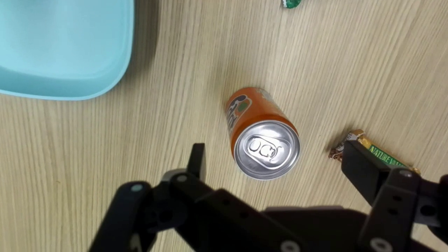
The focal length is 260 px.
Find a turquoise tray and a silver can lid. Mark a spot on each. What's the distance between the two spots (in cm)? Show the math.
Turquoise tray: at (65, 37), depth ≈ 26.1 cm
Silver can lid: at (266, 151), depth ≈ 20.3 cm
Offset across the image ≈ 22.4 cm
Depth offset = 26.1 − 20.3 = 5.8 cm
Distance = √(offset across the image² + depth offset²) = √(22.4² + 5.8²) = 23.1 cm
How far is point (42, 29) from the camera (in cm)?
25.7
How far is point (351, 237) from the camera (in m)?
0.08
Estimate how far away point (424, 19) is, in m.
0.27
